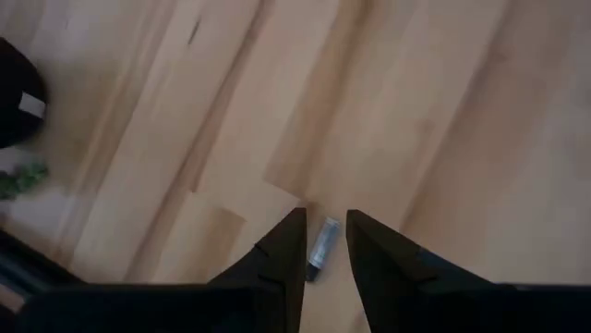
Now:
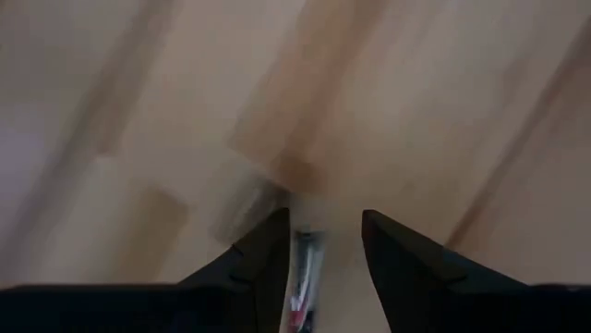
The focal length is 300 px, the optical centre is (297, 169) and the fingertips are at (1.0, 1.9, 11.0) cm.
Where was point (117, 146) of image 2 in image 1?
[200, 185]
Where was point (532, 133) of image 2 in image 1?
[438, 165]
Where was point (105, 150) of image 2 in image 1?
[193, 187]
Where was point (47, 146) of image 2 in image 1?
[160, 188]
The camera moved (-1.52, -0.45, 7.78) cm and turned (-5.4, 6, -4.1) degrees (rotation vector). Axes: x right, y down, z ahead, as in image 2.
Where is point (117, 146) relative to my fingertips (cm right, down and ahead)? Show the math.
Match in image 1: (200, 185)
Lens distortion: small
With the camera's turn undone = (200, 185) rotated by (5.4, -6, 4.1) degrees = (164, 148)
Parallax in x = 164 - 117 = 47 px
Pixels from centre = 164 - 297 = -133 px
Depth = (focal length * move right - pixels from centre * move ahead) / parallax = (300 * (-1.52) - (-133) * 7.78) / 47 = (-456 - (-1034.74)) / 47 = 578.74 / 47 = 12.3 cm
Right of the camera = (x - centre x) * depth / focal length = (117 - 297) * 12.3 / 300 = -7.4 cm
Down from the camera = (y - centre y) * depth / focal length = (146 - 169) * 12.3 / 300 = -0.9 cm
Offset = (right, down, depth) - fingertips = (-7.4, -0.9, 12.3) - (1.0, 1.9, 11.0) = (-8.4, -2.8, 1.3) cm
Between the fingers? no
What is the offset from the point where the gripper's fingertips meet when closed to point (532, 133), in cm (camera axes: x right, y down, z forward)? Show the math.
Match in image 1: (438, 165)
Lens distortion: small
With the camera's turn undone = (438, 165) rotated by (5.4, -6, 4.1) degrees = (403, 146)
Parallax in x = 403 - 532 = -129 px
Pixels from centre = 403 - 297 = 106 px
Depth = (focal length * move right - pixels from centre * move ahead) / parallax = (300 * (-1.52) - 106 * 7.78) / (-129) = (-456 - 824.68) / (-129) = -1280.68 / (-129) = 9.9 cm
Right of the camera = (x - centre x) * depth / focal length = (532 - 297) * 9.9 / 300 = 7.8 cm
Down from the camera = (y - centre y) * depth / focal length = (133 - 169) * 9.9 / 300 = -1.2 cm
Offset = (right, down, depth) - fingertips = (7.8, -1.2, 9.9) - (1.0, 1.9, 11.0) = (6.8, -3.1, -1.1) cm
Between the fingers? no
